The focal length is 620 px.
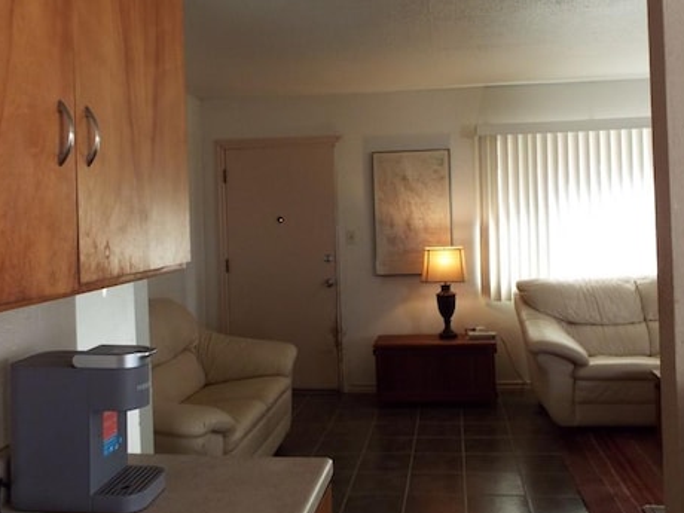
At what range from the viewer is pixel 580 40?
11.9 ft

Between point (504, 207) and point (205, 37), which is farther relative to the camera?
point (504, 207)

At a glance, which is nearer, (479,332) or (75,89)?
(75,89)

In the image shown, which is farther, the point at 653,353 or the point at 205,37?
the point at 653,353

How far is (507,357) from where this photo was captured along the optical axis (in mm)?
4863

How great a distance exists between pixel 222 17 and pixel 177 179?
1918mm

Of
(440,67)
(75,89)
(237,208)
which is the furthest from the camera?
(237,208)

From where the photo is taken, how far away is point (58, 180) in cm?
99

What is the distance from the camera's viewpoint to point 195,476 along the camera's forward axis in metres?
1.37

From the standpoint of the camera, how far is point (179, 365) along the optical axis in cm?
371

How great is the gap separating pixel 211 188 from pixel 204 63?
1362 mm

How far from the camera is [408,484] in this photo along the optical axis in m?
3.24

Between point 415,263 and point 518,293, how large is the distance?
32.2 inches

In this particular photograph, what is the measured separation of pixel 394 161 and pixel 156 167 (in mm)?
3681

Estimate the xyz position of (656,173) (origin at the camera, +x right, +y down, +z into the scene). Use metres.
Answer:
(0.66, -0.18, 1.28)

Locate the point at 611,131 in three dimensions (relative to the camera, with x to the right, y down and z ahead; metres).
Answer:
(2.05, -0.95, 4.61)

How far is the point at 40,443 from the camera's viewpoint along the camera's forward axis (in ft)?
4.14

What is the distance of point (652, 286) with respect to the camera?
14.4 feet

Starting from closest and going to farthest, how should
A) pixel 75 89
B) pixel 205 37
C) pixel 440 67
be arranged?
pixel 75 89, pixel 205 37, pixel 440 67

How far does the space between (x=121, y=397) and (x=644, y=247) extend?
4.37m

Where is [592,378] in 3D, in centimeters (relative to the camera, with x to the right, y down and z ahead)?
(155, 75, 383)

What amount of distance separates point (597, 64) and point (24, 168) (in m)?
4.16

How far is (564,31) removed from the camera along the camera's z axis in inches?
135
